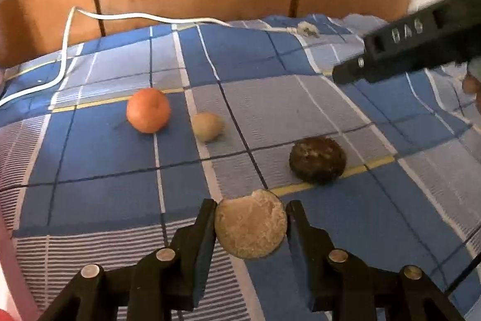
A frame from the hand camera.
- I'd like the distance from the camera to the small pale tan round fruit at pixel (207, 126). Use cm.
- 21.2 cm
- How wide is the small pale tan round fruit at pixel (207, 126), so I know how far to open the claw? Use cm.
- 2.8 cm
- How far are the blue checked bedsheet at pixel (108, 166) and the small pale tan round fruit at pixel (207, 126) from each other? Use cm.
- 9.2 cm
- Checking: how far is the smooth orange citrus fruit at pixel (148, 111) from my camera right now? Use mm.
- 203 mm
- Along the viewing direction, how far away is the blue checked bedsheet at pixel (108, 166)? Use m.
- 0.189 m
